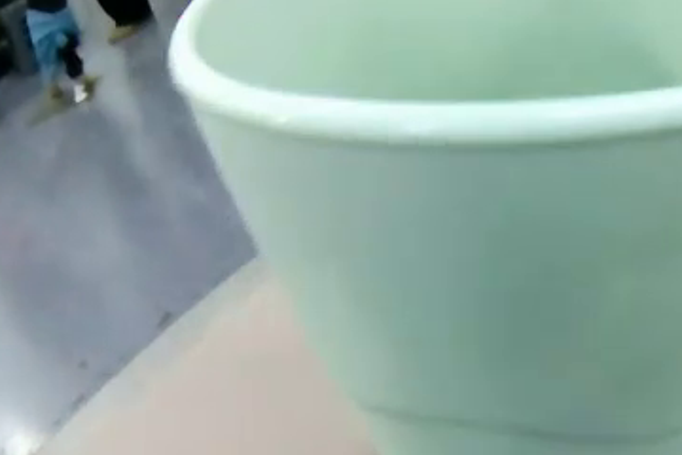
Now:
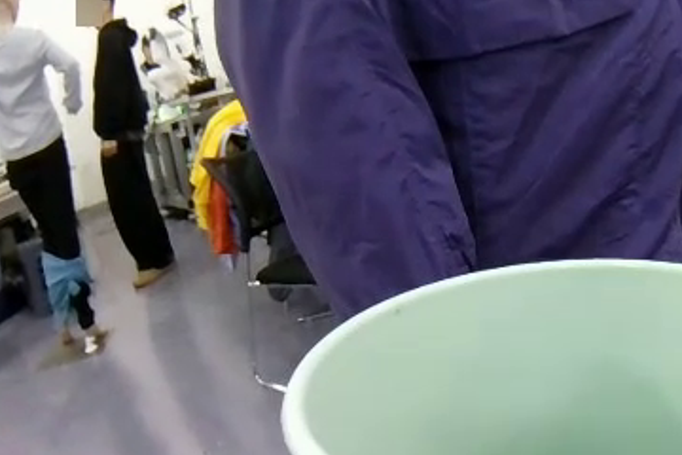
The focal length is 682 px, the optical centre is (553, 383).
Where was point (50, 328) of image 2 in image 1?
[37, 85]
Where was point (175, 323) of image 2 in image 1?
[162, 64]
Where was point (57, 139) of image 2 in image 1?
out of view
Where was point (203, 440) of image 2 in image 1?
[196, 172]
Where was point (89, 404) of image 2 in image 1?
[80, 152]
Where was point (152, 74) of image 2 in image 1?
out of view
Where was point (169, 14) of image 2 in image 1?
out of view
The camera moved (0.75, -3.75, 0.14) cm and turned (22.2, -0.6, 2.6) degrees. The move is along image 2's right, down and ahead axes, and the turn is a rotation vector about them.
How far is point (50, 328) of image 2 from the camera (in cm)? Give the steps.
Same point in image 1: (37, 85)
Lens distortion: too large to triangulate
Depth by eye ≈ 314.5 cm
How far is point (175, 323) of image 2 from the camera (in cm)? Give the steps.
Same point in image 1: (162, 64)
Lens distortion: too large to triangulate
Depth by eye ≈ 297.5 cm
